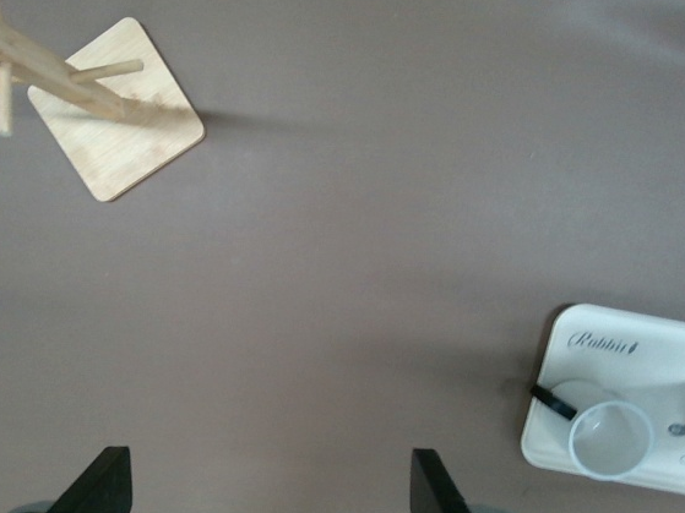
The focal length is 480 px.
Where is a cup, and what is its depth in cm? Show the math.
Pixel: (610, 431)
Endpoints: (595, 383), (622, 477)
Size in the image = sqrt((622 - 595)^2 + (477 - 383)^2) = 98 px
Actual size: about 11.0 cm
Depth = focal length * actual size / size in the image = 480 * 11.0 / 98 = 53.9 cm
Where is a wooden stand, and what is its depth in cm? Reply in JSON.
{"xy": [120, 127], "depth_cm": 56.6}
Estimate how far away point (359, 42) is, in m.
0.553
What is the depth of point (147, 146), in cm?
57.0
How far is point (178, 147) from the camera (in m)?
0.570
